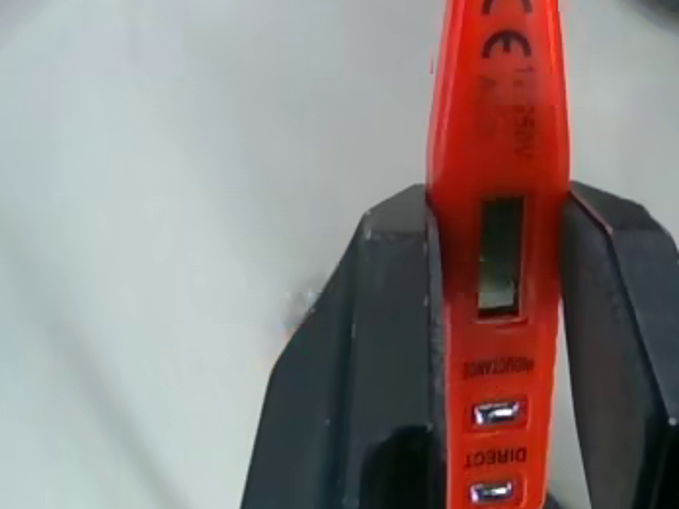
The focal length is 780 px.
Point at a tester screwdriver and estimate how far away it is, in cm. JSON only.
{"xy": [496, 90], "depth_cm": 8.8}
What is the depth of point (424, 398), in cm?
6.3
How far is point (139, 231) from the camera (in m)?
0.220
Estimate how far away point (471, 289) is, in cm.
9.7
